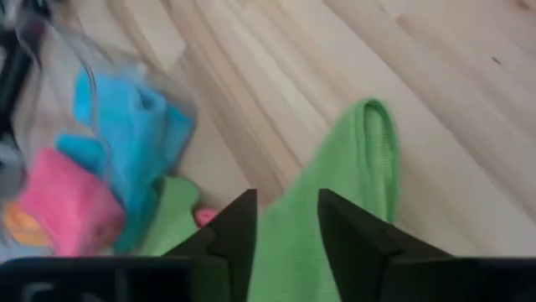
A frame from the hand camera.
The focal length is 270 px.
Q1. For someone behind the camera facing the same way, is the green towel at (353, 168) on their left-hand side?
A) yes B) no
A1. B) no

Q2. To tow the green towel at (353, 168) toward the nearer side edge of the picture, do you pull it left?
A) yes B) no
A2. B) no

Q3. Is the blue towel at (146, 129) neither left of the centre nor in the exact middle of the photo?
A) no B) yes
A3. A) no

